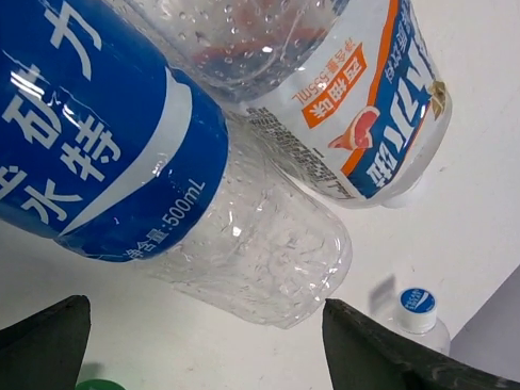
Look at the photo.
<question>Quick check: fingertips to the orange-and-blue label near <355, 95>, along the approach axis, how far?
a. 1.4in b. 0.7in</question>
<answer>a. 1.4in</answer>
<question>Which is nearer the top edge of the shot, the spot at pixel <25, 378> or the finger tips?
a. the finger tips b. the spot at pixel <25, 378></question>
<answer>a. the finger tips</answer>
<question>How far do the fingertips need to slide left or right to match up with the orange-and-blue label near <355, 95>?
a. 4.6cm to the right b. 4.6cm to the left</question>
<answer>a. 4.6cm to the right</answer>
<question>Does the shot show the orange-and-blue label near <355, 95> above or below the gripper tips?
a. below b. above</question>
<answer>b. above</answer>
